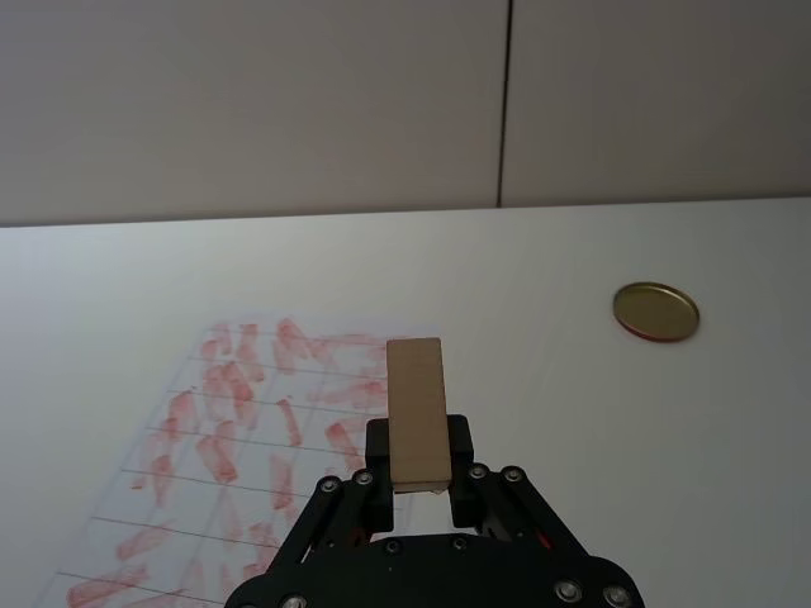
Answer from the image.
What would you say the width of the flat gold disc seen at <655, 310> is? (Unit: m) 0.064 m
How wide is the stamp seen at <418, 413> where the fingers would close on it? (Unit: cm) 1.9 cm
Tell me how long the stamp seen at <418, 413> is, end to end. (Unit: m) 0.049 m
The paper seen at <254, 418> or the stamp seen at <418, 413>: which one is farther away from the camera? the paper
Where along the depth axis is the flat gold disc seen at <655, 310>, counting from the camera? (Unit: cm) 39.7 cm
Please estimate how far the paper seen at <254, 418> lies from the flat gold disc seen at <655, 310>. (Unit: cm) 32.0 cm
